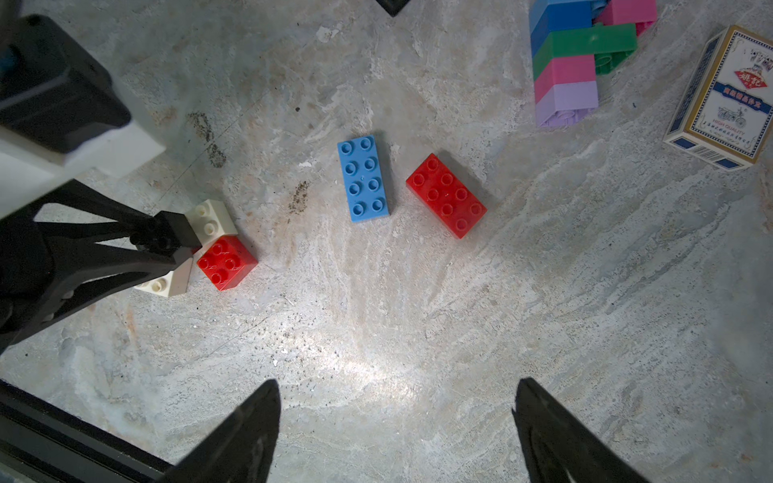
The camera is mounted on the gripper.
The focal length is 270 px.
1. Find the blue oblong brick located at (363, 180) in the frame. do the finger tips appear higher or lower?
The finger tips are lower in the frame.
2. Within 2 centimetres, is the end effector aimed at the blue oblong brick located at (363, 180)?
no
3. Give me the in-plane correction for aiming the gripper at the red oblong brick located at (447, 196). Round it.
About 4 centimetres right and 2 centimetres up.
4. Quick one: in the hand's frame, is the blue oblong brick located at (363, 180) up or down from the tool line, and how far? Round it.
Move the gripper 3 centimetres up.
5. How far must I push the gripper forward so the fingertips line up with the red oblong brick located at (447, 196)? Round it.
Roughly 15 centimetres ahead of the tips.
